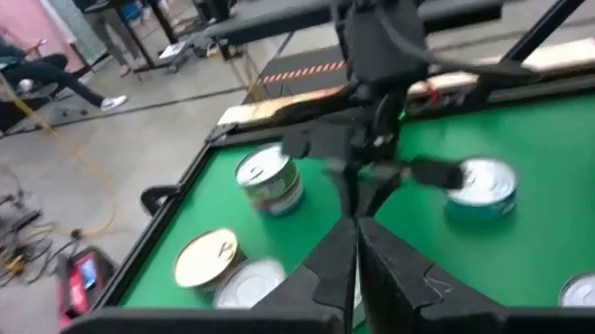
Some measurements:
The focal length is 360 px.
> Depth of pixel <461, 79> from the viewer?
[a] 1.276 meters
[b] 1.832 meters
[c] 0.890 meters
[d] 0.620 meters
[d] 0.620 meters
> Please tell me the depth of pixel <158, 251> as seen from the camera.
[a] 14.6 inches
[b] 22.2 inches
[b] 22.2 inches
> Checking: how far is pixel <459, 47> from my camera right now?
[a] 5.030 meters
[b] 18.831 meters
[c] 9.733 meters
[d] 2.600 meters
[d] 2.600 meters
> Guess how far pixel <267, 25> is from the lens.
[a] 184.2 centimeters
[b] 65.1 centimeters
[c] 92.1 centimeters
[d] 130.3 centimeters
[c] 92.1 centimeters
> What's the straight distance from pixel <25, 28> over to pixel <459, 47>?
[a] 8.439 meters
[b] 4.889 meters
[b] 4.889 meters
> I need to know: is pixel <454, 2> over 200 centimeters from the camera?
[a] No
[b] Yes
[a] No
